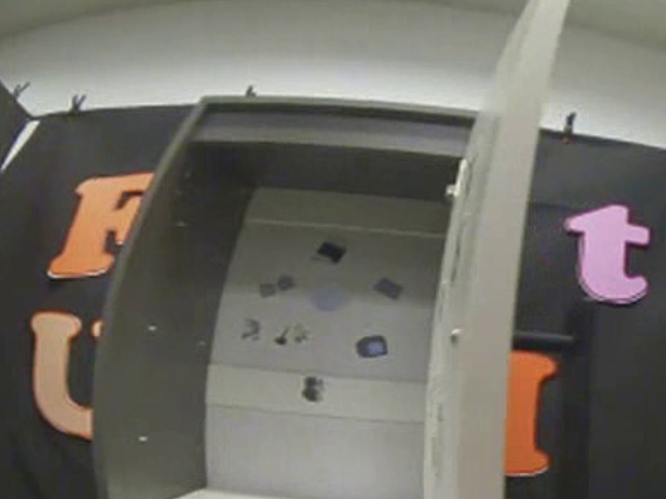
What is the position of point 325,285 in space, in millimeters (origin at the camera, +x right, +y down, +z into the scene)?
(-5, 24, 341)

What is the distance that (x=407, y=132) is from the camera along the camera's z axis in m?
0.266

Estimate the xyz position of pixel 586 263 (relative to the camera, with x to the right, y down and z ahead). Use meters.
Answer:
(0.211, 0.011, 0.422)

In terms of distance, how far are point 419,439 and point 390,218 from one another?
15.4cm

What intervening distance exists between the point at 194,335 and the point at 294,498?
0.386 ft

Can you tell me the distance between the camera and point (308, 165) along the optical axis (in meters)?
0.305

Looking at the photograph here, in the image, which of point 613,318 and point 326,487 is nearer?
point 326,487

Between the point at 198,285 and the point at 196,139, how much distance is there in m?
0.089

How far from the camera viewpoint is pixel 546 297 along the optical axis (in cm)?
42.3

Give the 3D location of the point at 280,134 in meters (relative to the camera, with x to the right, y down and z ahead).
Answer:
(-0.031, -0.064, 0.276)

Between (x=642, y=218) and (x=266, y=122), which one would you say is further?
(x=642, y=218)

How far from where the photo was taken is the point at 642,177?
0.458 meters

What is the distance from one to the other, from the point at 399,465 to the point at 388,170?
18.5 centimetres

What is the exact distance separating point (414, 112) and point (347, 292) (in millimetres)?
129

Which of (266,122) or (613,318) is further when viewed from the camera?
(613,318)

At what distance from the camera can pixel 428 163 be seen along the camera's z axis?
27.3cm

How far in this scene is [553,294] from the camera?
423 mm

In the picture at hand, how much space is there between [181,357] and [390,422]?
0.128m

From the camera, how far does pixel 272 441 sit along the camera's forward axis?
0.309 m

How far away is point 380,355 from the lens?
0.318m

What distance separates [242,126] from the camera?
0.924 feet
